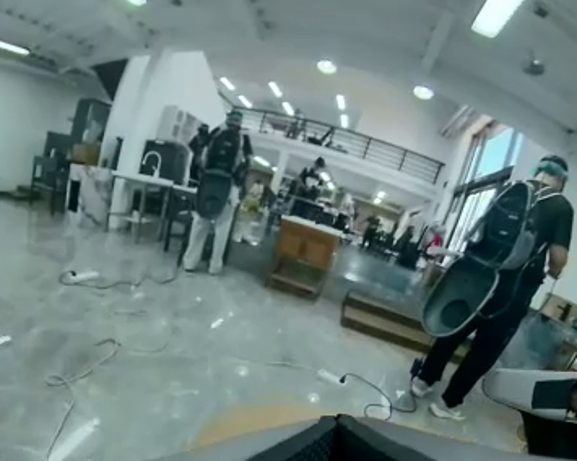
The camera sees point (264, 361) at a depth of 50.8 in.
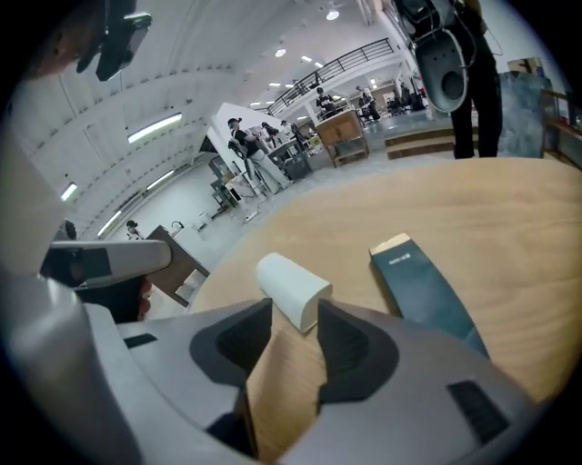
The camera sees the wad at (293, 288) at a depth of 4.5 in.
